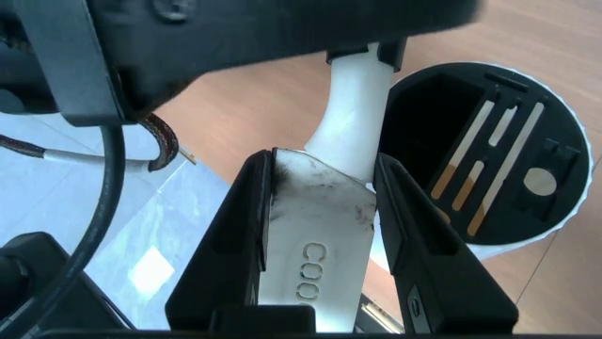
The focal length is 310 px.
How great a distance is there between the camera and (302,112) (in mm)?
498

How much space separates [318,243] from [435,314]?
0.191ft

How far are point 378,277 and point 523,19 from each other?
48.3cm

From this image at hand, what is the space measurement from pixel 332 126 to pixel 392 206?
0.039 m

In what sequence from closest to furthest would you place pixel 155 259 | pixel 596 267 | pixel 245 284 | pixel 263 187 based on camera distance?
pixel 245 284
pixel 263 187
pixel 596 267
pixel 155 259

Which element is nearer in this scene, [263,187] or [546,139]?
[263,187]

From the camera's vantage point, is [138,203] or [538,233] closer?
[538,233]

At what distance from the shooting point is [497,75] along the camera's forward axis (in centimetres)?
23.1

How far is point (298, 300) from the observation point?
127mm

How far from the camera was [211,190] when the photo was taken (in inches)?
53.87

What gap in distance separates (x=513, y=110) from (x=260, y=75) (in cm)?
41.4

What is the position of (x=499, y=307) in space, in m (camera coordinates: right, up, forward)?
(0.044, -0.031, 0.066)

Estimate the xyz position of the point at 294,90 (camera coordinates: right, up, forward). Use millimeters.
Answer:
(-7, 130, 518)

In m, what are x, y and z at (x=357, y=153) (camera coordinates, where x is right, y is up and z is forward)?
(0.023, 0.006, 0.119)

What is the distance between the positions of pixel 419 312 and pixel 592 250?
415mm

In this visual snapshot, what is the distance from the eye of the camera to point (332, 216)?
0.120 meters

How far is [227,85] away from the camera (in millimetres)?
552

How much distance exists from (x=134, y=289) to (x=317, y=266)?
1444 mm

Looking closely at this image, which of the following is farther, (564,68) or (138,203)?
(138,203)

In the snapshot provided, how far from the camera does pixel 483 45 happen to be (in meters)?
0.491

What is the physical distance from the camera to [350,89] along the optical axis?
0.377 feet

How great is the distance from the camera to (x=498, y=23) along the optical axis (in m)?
0.504

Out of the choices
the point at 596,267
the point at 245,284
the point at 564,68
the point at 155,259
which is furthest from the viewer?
the point at 155,259
